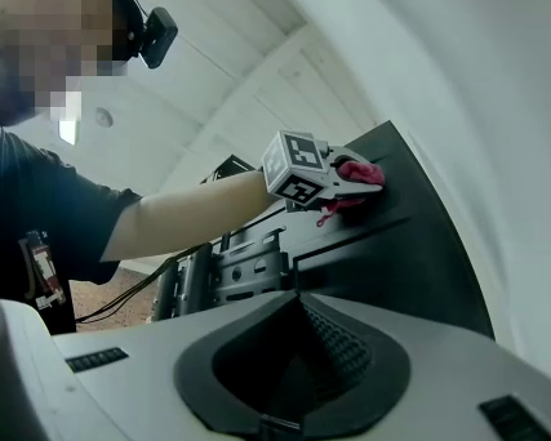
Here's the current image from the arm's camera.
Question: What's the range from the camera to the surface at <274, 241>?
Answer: By my estimate, the surface at <274, 241> is 33.1 centimetres from the camera.

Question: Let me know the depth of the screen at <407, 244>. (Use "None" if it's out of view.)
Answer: In camera coordinates, the screen at <407, 244> has a depth of 23.9 centimetres.

